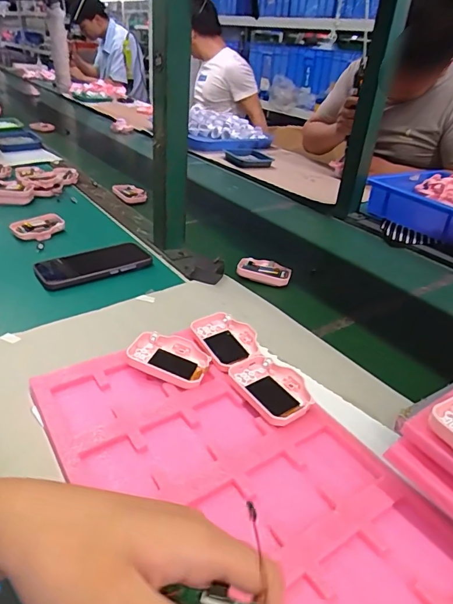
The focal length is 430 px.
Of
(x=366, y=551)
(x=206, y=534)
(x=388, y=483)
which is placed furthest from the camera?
(x=388, y=483)

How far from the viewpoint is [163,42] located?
0.58 meters

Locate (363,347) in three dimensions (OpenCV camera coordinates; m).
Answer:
(0.182, 0.061, 0.570)

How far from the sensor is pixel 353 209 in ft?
3.22

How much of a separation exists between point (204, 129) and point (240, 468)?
1.44 m

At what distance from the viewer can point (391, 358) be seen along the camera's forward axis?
55.6 centimetres

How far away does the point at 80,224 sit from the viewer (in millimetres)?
789

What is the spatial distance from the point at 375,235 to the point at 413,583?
71.5 cm

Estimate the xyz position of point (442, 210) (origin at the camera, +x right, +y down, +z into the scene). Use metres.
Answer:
(0.416, -0.175, 0.820)

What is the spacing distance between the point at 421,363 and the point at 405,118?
0.93 metres

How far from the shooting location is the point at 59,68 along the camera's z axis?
92.35 inches

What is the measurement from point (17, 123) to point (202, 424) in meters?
1.41

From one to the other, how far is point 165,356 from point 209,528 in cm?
27.3

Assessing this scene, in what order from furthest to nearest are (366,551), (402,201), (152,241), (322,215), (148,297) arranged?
(322,215) → (402,201) → (152,241) → (148,297) → (366,551)

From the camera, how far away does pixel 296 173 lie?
1.27 meters

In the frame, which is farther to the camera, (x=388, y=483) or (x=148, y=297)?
(x=148, y=297)

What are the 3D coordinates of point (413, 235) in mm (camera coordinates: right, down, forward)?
(383, -135, 874)

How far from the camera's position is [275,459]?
1.205 feet

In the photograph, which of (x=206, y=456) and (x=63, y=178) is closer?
(x=206, y=456)

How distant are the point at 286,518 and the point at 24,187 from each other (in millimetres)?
807

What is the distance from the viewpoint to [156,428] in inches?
15.26

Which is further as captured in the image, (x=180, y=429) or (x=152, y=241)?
(x=152, y=241)

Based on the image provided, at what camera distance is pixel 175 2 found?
0.56 metres
